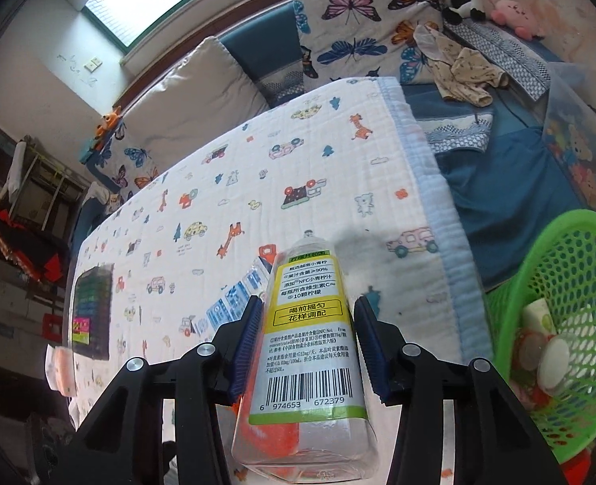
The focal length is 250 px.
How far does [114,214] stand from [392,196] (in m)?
0.691

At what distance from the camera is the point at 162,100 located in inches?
32.36

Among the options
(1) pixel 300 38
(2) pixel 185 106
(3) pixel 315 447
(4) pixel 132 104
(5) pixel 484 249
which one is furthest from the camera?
(4) pixel 132 104

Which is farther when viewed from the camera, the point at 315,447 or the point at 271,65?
the point at 271,65

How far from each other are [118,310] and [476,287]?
573mm

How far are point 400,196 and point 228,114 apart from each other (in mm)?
887

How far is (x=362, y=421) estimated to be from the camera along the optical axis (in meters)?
0.063

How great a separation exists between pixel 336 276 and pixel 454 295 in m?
0.133

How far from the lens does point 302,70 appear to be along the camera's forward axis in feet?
2.854

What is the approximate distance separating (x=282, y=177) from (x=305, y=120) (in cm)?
10.8

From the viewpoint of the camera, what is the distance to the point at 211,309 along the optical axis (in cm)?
23.3

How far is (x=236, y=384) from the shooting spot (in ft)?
0.238

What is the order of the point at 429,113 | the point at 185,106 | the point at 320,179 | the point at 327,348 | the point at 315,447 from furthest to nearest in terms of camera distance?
the point at 185,106 > the point at 429,113 > the point at 320,179 > the point at 327,348 > the point at 315,447

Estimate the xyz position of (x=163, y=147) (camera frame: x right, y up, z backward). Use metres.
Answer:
(-0.626, 0.435, -0.959)

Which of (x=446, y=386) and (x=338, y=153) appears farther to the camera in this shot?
(x=338, y=153)

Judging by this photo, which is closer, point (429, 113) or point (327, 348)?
point (327, 348)

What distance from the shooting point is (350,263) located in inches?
9.24

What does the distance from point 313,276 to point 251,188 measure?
0.235 meters

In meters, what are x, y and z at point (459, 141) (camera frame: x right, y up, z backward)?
(0.422, 0.265, -0.507)

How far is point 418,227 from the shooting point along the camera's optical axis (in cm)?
21.7

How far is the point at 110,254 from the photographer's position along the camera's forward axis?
483mm

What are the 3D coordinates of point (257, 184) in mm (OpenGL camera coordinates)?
(-55, 79, -329)

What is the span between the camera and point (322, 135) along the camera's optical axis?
0.314 meters
